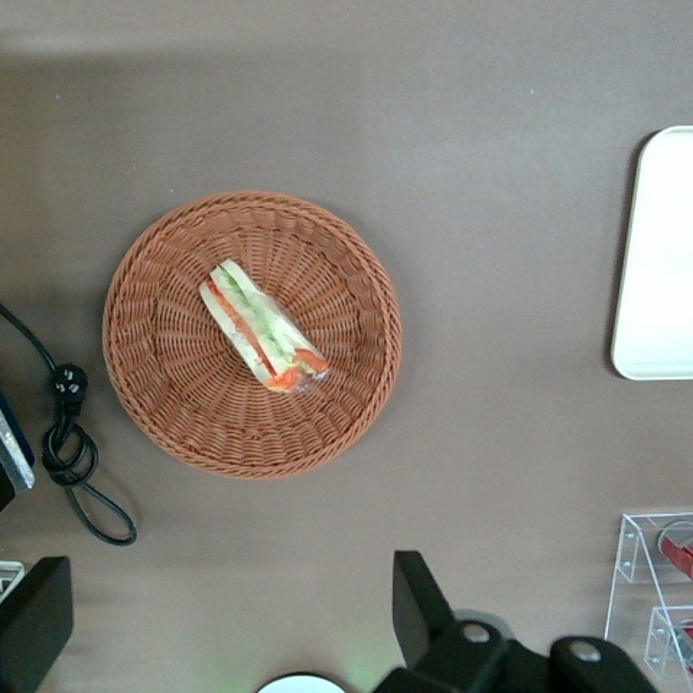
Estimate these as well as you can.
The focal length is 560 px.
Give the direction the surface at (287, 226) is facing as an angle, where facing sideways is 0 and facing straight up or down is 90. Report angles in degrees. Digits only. 46
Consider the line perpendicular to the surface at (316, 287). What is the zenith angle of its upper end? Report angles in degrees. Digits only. 2
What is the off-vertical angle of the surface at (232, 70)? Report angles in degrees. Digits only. 90
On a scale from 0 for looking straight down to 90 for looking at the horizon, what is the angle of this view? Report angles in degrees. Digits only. 15
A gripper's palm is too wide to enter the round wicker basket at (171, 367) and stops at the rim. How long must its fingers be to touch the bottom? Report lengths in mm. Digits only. 41
